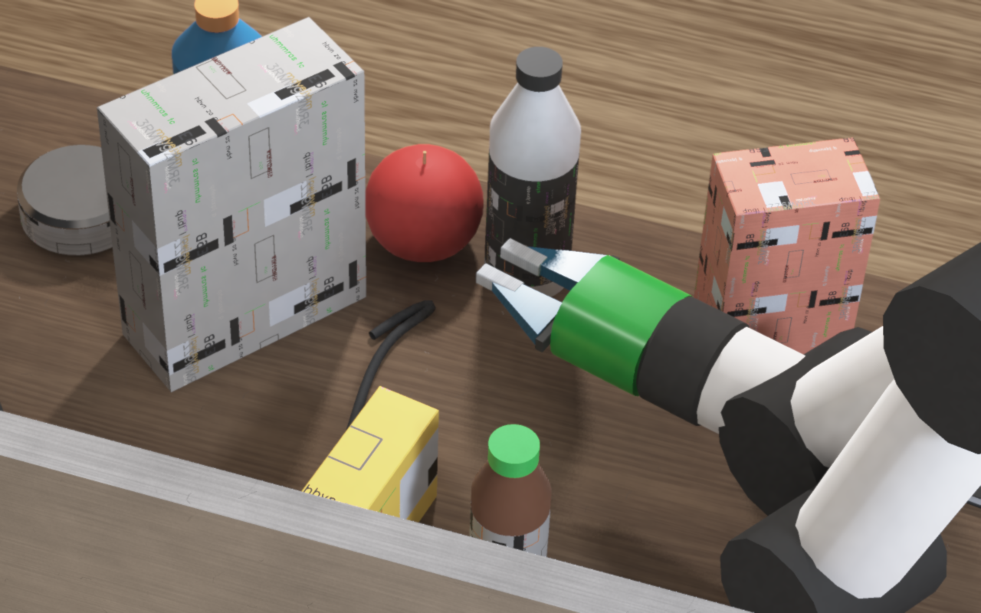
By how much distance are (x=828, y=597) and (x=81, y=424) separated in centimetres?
53.4

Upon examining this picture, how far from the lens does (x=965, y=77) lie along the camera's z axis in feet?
10.252

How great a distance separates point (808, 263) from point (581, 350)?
0.168 meters

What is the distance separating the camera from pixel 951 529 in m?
1.582

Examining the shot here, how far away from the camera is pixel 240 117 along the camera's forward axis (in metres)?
1.523

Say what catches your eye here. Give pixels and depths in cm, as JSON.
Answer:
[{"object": "can", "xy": [66, 201], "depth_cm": 171.4}, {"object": "bottle", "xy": [533, 167], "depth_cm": 161.7}]

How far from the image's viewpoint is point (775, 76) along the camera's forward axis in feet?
10.221

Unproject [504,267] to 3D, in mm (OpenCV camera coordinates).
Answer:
(10, -27, 1693)

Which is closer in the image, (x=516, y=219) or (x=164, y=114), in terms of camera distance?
(x=164, y=114)

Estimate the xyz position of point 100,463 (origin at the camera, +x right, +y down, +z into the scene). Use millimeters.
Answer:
(-146, 59, 917)

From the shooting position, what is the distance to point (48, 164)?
1740 millimetres

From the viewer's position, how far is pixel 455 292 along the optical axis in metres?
1.714

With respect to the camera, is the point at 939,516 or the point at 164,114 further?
the point at 164,114

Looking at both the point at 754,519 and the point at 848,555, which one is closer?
the point at 848,555

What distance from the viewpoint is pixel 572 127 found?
5.313 ft

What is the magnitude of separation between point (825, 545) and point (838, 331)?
32.1cm

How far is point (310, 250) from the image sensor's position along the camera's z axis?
1637 mm

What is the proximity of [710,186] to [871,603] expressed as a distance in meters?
0.334
